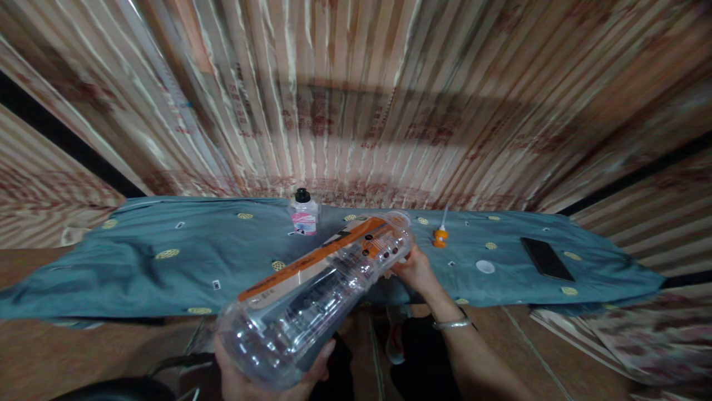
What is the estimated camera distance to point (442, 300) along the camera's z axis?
280mm

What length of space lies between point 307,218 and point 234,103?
0.753m

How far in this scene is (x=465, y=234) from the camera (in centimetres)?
57.0

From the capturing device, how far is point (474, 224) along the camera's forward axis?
0.619m

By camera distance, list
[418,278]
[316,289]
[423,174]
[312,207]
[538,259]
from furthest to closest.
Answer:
[423,174] > [538,259] > [312,207] > [418,278] > [316,289]

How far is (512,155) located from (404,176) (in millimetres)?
587

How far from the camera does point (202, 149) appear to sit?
2.818ft

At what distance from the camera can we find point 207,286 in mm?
355

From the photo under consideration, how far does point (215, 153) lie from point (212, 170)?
160mm

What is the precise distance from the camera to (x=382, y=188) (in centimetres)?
115.4

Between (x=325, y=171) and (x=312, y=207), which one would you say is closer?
(x=312, y=207)

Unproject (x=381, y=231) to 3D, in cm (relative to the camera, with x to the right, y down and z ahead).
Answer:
(3.3, 3.7, 18.9)

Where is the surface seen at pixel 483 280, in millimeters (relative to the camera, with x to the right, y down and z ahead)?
(336, 252, 447)

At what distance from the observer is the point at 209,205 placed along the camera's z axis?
0.528 metres

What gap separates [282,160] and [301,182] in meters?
0.204

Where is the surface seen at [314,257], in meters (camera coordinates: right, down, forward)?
(-0.034, 0.066, 0.169)

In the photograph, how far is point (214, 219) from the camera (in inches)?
19.51

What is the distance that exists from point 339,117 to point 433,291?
88.0 centimetres

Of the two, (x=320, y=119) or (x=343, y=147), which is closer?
(x=320, y=119)

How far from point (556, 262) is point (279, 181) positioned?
1.271 m

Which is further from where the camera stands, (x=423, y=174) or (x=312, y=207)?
(x=423, y=174)

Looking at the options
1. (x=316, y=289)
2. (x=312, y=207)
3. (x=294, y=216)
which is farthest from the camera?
(x=312, y=207)

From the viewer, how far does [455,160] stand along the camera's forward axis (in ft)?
3.211
